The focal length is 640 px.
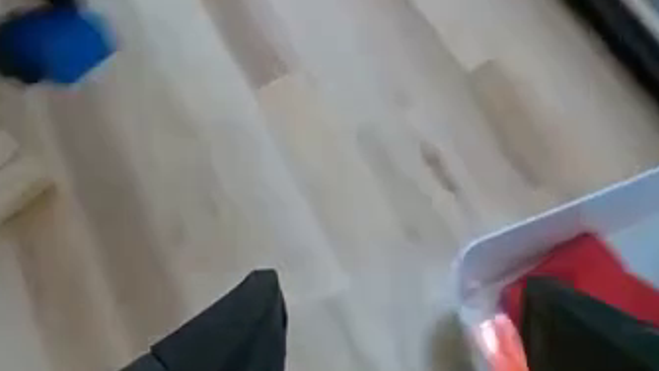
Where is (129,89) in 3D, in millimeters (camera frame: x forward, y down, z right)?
(436, -65, -135)

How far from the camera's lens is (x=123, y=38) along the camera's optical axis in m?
0.45

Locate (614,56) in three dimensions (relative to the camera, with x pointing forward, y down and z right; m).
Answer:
(0.421, -0.086, 0.190)

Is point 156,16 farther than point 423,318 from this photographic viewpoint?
Yes

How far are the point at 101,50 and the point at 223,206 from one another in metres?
0.13

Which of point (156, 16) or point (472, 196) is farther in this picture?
point (156, 16)

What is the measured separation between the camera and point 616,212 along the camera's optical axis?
0.34m

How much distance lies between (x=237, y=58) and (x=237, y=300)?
367 millimetres

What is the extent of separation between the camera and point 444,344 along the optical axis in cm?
35.5

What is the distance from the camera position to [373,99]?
0.42m

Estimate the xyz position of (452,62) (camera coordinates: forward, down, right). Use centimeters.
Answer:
(42.8, -8.3, 8.3)

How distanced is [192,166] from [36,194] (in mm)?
98

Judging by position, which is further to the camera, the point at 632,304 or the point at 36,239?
the point at 36,239

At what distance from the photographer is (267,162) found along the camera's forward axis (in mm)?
407

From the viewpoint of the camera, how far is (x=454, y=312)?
1.186 ft

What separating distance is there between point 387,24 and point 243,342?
0.39 m

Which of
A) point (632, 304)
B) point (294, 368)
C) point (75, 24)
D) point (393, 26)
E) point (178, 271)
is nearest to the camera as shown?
point (75, 24)

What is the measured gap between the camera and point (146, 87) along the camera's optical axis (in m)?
0.44

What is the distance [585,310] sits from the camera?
0.286 ft

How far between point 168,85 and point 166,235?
10.8 cm

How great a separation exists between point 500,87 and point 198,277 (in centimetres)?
22.6

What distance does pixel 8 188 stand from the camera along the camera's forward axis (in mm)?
397

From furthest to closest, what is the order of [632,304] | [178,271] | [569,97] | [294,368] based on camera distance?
1. [569,97]
2. [178,271]
3. [294,368]
4. [632,304]
